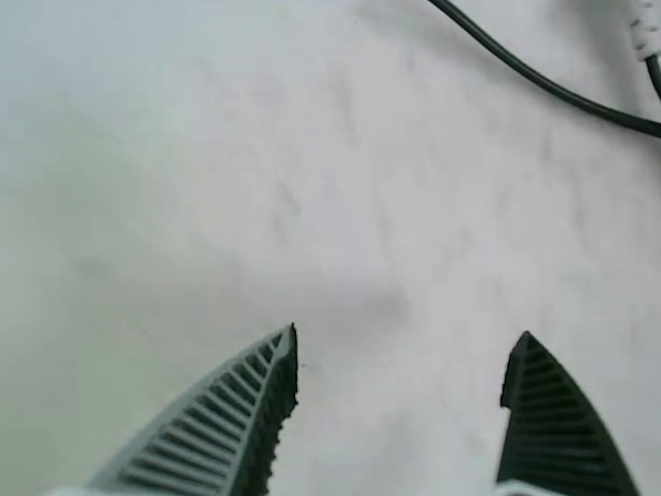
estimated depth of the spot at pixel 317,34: 0.180 m
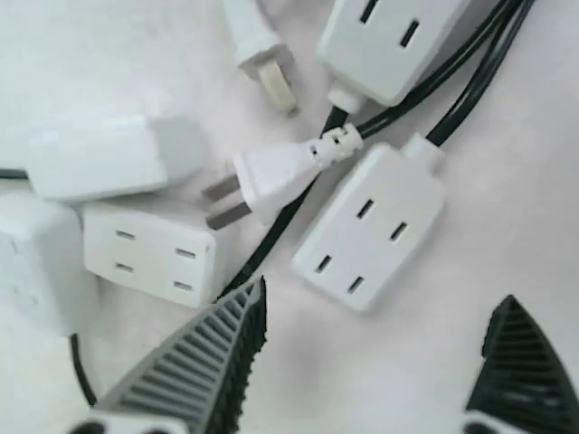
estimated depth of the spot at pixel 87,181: 0.121 m
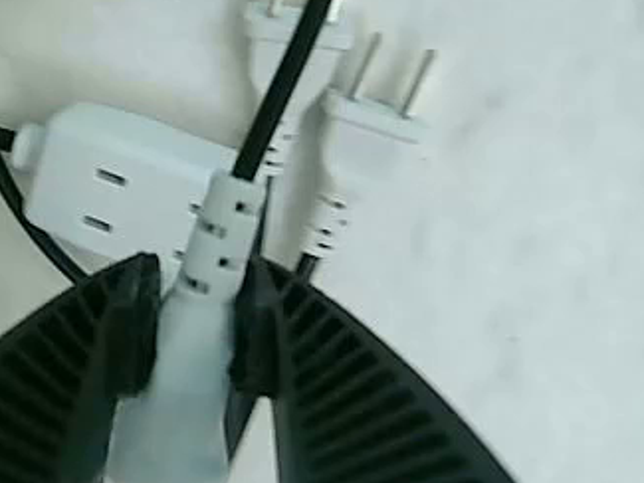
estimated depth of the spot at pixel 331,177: 0.202 m
